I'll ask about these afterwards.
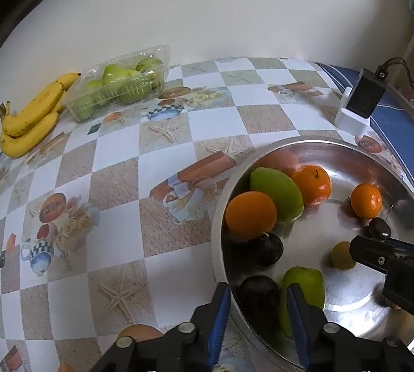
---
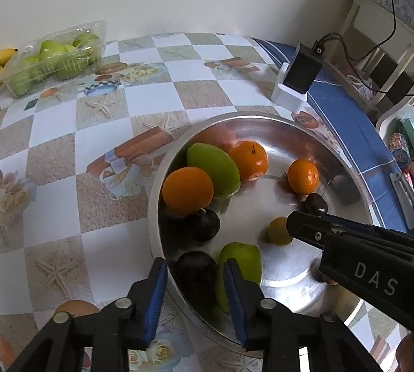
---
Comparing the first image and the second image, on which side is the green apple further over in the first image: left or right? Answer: right
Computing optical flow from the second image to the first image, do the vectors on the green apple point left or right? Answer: right
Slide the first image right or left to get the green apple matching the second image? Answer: left
